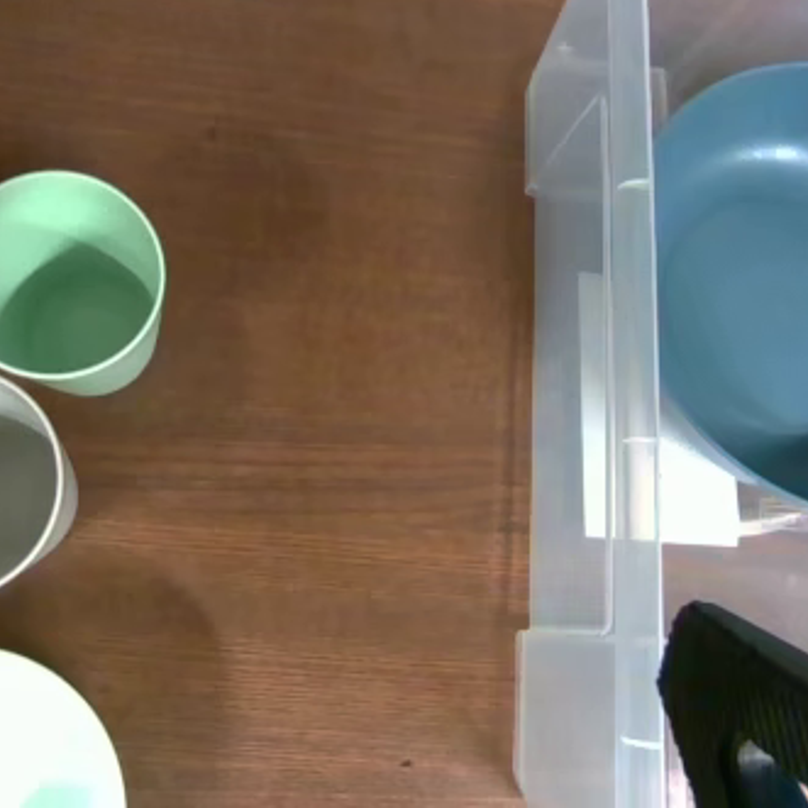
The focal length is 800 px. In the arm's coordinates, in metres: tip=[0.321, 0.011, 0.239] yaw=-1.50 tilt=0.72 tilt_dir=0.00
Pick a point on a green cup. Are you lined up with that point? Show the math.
Green cup: at (52, 279)
Where the gripper would land, going straight down: (254, 600)
Offset right in the image ≈ -0.094 m
Offset up in the image ≈ 0.137 m
Image right, in the arm's axes = (cos(yaw), sin(yaw)) = (cos(-1.50), sin(-1.50)) = (0.071, -0.997)
Image up, in the arm's axes = (-sin(yaw), cos(yaw)) = (0.997, 0.071)
Move = offset right × image right + offset up × image up = -0.094 × (0.071, -0.997) + 0.137 × (0.997, 0.071) = (0.130, 0.103) m
Goal = tip + move = (0.321, 0.011) + (0.130, 0.103) = (0.451, 0.114) m
Distance to move = √(0.130² + 0.103²) = 0.166 m
Lined up (within 0.02 m)? 0.166 ≥ 0.02, so no
